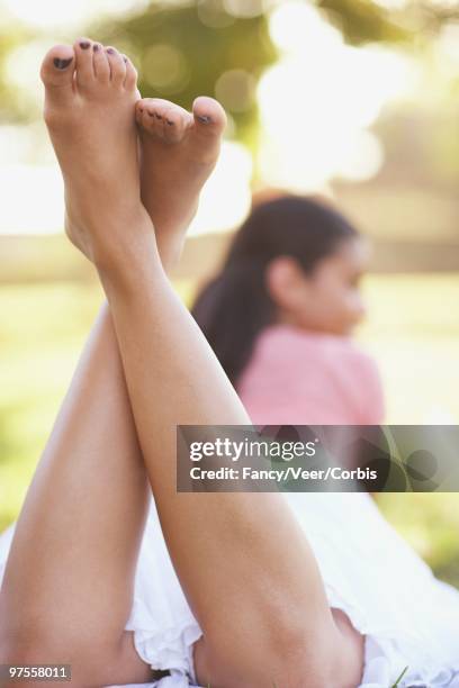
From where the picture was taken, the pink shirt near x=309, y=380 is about 1987 mm away.
